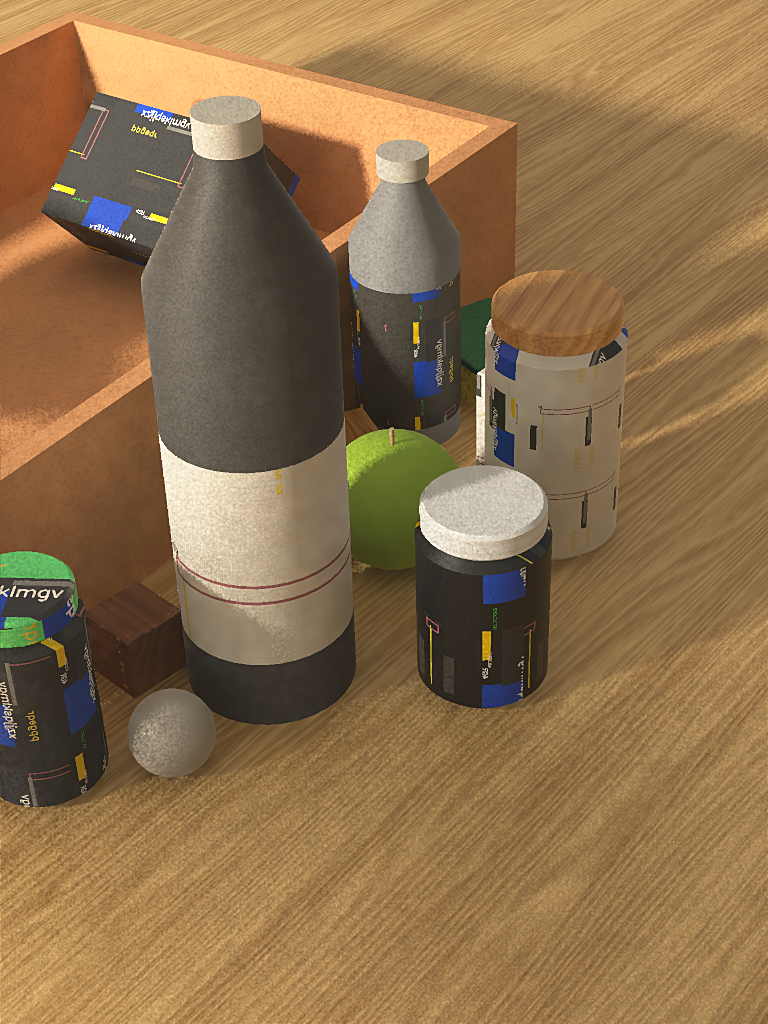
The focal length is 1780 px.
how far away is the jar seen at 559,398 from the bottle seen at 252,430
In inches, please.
About 8.0 inches
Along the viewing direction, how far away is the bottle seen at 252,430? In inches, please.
About 31.3 inches
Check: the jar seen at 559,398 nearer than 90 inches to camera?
Yes
